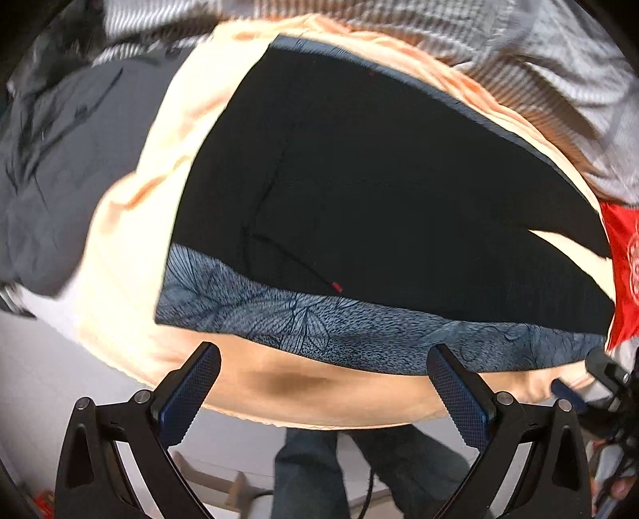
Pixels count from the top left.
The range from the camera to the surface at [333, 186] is 18.7 cm.
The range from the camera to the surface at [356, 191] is 19.0 cm.
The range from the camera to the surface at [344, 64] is 23.0 cm.
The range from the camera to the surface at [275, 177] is 18.2 cm.
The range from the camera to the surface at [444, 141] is 23.2 cm.
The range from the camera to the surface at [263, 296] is 15.9 cm.
